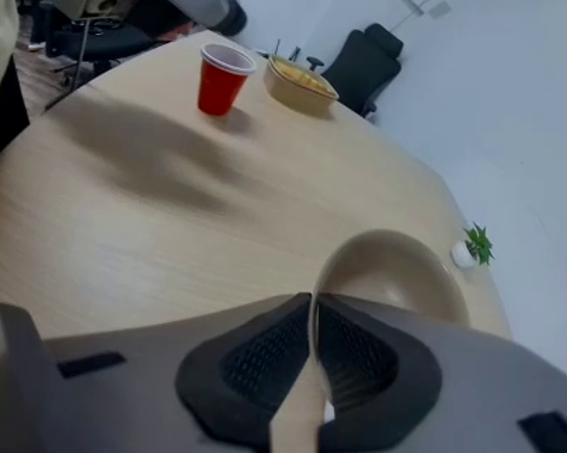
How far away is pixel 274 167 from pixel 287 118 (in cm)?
14.6

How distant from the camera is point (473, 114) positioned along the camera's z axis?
64.7 centimetres

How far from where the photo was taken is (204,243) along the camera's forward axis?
0.624 ft

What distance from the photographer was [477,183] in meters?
0.607

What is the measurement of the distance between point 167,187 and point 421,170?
72.9 centimetres

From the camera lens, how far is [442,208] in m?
0.526

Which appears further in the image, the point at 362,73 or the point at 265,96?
the point at 362,73

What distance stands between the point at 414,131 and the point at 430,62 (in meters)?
0.595

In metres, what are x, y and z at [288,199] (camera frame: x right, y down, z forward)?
(0.006, -0.033, 0.262)

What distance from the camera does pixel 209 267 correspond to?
0.182 meters

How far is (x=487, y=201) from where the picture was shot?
1.832ft

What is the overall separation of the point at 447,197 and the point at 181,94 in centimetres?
81.4

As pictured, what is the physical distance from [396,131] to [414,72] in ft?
1.755

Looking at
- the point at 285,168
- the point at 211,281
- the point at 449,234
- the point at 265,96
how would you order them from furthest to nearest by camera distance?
the point at 449,234 > the point at 265,96 > the point at 285,168 > the point at 211,281

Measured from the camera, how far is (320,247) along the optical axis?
0.247m

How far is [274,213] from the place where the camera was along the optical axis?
9.51 inches

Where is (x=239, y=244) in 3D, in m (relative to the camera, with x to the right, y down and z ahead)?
(-0.042, 0.018, 0.204)

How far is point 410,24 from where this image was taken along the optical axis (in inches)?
42.08

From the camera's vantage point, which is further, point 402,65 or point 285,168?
point 402,65

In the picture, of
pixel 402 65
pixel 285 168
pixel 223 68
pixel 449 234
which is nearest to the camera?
pixel 223 68

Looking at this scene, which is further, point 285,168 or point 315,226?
point 285,168

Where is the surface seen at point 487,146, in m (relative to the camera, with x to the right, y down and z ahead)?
(0.817, -0.296, 0.577)

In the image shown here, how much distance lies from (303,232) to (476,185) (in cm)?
81.8
